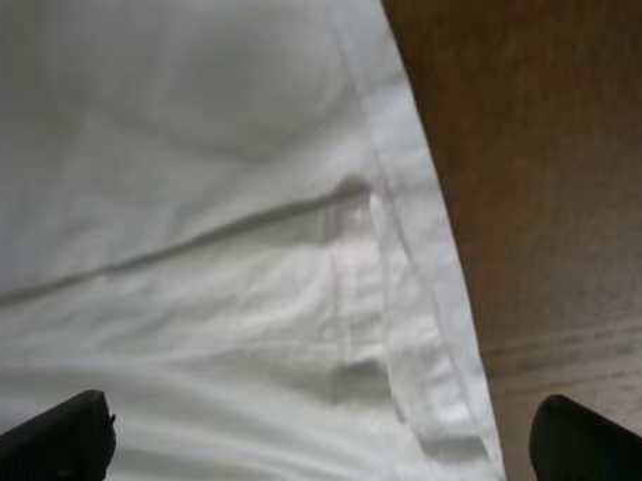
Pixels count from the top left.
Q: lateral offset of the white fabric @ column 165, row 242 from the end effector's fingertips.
0.073 m to the left
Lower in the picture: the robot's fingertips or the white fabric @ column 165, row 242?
the robot's fingertips
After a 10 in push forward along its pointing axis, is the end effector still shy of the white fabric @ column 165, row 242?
no
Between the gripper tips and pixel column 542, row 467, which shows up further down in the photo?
pixel column 542, row 467
